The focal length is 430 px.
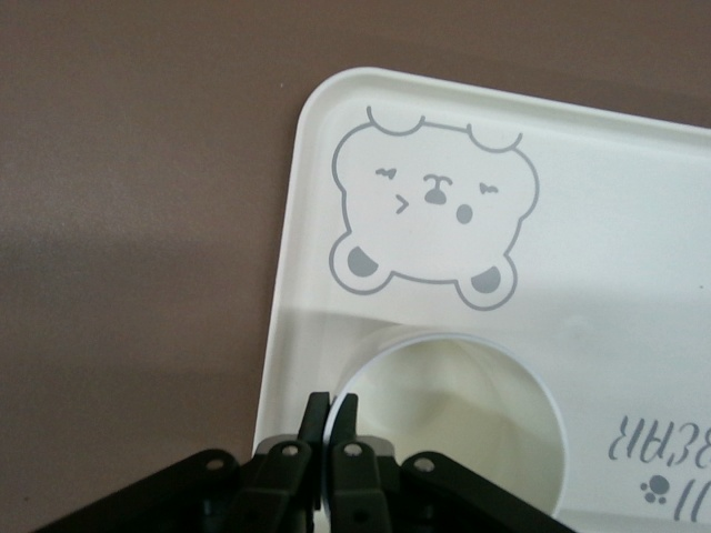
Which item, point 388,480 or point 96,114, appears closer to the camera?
point 388,480

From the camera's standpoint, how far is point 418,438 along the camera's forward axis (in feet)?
0.675

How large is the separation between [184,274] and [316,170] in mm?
80

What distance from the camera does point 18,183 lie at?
0.197 m

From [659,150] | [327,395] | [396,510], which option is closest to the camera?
[396,510]

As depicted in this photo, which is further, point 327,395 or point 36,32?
point 36,32

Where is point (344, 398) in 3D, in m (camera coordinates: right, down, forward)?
(-0.005, 0.047, 0.158)

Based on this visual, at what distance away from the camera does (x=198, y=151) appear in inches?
8.03

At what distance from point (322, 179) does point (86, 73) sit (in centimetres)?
12.0

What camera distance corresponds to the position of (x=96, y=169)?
0.656ft

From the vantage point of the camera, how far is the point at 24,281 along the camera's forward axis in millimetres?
198

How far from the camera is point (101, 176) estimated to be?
0.200m

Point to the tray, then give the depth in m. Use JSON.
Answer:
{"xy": [622, 200], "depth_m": 0.218}

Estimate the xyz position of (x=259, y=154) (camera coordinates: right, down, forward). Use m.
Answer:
(-0.048, -0.056, 0.206)

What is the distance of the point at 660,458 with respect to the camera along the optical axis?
224mm

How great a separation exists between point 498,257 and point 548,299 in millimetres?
34

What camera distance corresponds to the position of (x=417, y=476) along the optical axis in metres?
0.107

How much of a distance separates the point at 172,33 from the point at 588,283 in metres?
0.237
